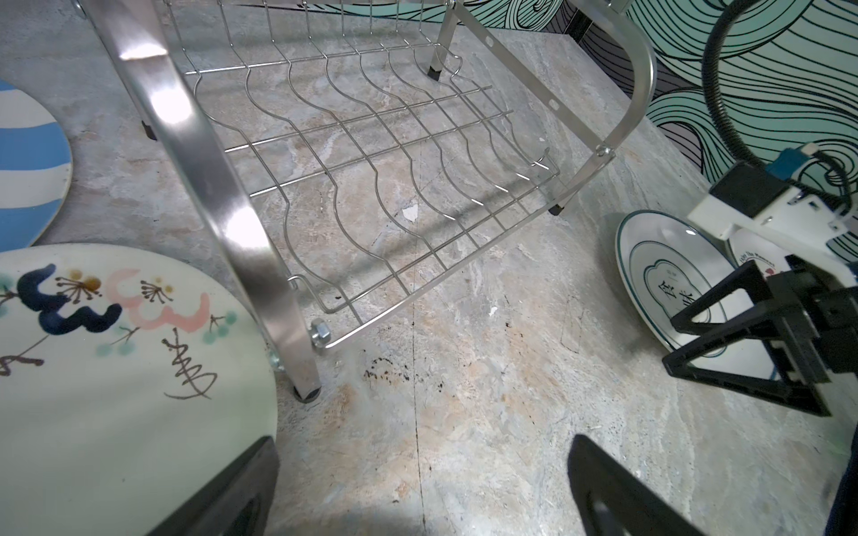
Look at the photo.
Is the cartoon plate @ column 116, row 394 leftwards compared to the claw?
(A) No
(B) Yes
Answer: (B) Yes
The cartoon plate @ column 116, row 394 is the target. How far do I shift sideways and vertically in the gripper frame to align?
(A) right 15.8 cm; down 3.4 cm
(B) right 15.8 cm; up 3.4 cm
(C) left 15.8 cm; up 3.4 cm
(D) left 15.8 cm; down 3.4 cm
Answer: (D) left 15.8 cm; down 3.4 cm
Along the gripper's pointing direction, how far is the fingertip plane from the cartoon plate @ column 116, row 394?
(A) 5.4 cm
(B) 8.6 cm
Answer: (A) 5.4 cm
